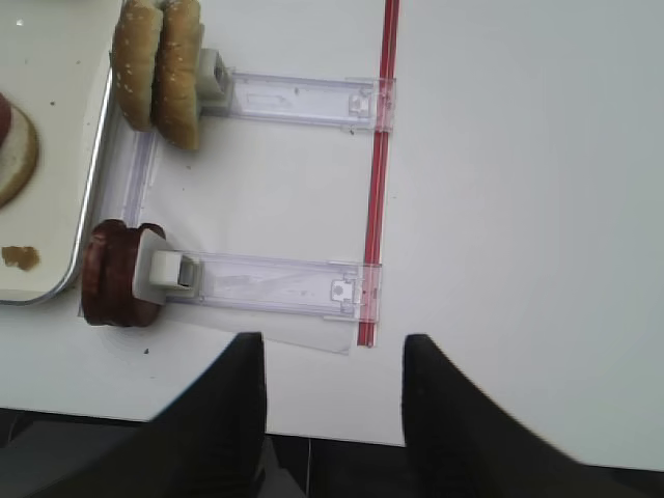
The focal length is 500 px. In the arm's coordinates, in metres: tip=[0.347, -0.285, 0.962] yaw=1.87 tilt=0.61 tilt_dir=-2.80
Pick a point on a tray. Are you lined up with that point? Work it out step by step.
Tray: pixel (54, 67)
Going straight down, the gripper lands at: (341, 359)
Gap right in the image ~ -0.205 m
Gap up in the image ~ 0.201 m
Image right, in the arm's axes = (cos(yaw), sin(yaw)) = (cos(1.87), sin(1.87)) = (-0.295, 0.956)
Image up, in the arm's axes = (-sin(yaw), cos(yaw)) = (-0.956, -0.295)
Move = gap right * image right + gap up * image up = -0.205 * (-0.295, 0.956) + 0.201 * (-0.956, -0.295) = (-0.132, -0.255) m
New position = tip + move = (0.347, -0.285) + (-0.132, -0.255) = (0.215, -0.540) m
Length of the move = sqrt((-0.132)**2 + (-0.255)**2) = 0.287 m
Lined up (within 0.02 m)? 0.287 >= 0.02, so no
